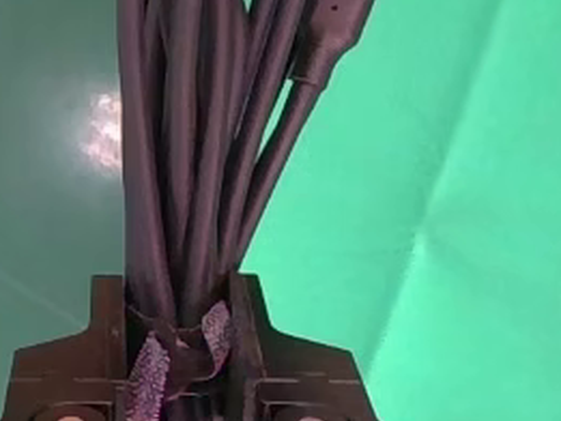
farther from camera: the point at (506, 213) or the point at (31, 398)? point at (506, 213)
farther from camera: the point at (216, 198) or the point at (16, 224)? point at (16, 224)
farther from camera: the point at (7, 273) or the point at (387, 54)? point at (7, 273)
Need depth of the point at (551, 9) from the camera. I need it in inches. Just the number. 14.7
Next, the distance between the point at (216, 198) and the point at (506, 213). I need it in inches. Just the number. 10.4
